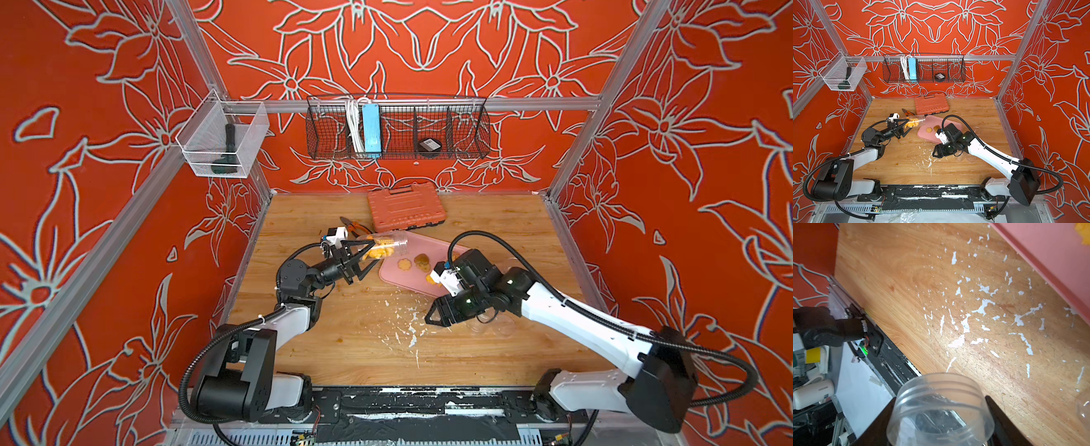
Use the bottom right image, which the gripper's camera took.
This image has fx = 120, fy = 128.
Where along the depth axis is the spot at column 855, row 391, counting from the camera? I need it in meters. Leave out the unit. 0.50
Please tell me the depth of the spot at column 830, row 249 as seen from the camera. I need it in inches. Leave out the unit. 18
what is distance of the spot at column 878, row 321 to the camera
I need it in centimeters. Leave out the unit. 36
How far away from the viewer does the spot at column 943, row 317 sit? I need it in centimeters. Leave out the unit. 24
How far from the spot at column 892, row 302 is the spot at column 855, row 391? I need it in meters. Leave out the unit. 0.40
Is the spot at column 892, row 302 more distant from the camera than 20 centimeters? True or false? True.
